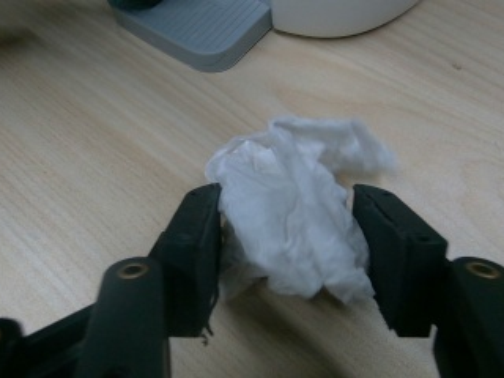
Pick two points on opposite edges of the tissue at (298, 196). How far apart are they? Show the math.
Physical size ≈ 4.9 cm
Opposite edges: (295, 294), (301, 118)
Apparent size = √((301 − 295)² + (294 − 118)²) = 176 px
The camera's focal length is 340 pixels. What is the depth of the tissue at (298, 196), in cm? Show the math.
Distance = focal length × physical size ÷ apparent size = 340 × 4.9 ÷ 176 = 9.5 cm
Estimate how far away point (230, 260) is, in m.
0.09
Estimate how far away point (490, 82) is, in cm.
13.8
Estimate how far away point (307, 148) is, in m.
0.10
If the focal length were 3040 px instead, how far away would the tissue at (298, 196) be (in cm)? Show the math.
Distance = focal length × physical size ÷ apparent size = 3040 × 4.9 ÷ 176 = 84.6 cm
